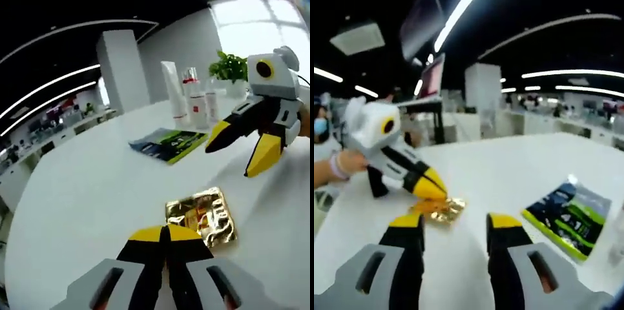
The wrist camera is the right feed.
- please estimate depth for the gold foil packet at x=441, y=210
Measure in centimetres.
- ~17.0 cm.
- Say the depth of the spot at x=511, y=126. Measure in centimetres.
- ~318.4 cm.
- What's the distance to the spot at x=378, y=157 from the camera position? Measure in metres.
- ~0.172 m.
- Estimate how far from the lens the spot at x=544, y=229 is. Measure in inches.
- ~5.2 in.
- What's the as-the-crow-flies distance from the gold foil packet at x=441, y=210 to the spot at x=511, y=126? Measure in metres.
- ~3.291 m.
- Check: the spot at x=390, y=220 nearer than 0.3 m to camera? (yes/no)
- Yes.
